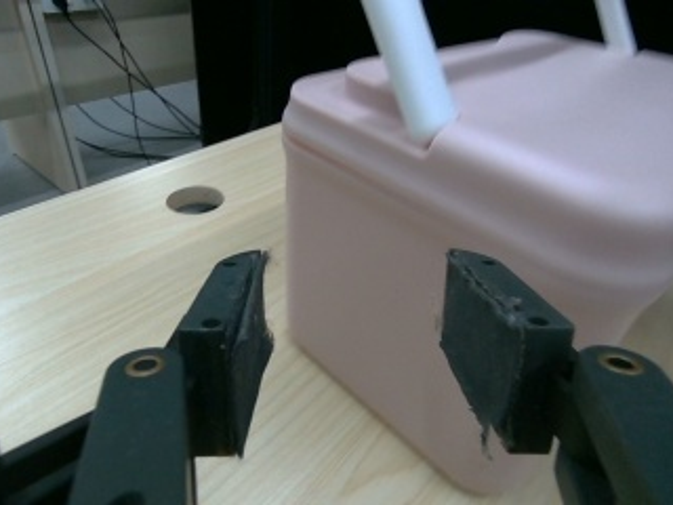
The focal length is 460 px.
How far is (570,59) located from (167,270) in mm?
276

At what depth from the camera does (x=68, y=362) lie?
0.794 feet

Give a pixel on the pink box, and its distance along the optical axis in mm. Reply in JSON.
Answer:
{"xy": [547, 211], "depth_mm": 130}

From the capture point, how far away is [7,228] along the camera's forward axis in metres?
0.34

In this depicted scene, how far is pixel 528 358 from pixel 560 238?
0.225ft

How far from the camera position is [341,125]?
6.70 inches

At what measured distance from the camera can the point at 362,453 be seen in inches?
8.52

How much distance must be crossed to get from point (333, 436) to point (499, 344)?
0.533 feet

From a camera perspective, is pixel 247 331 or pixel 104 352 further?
pixel 104 352

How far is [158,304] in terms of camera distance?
0.934ft

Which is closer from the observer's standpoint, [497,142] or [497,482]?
[497,142]

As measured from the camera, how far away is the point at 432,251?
0.520 feet

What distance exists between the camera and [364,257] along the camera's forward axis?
186 mm

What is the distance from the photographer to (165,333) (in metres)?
0.27

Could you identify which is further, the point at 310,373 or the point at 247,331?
the point at 310,373

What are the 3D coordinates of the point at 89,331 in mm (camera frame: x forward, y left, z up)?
(262, 145, -46)

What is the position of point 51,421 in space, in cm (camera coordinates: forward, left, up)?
(21.4, 13.8, -8.2)

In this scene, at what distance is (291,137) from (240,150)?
30.8cm
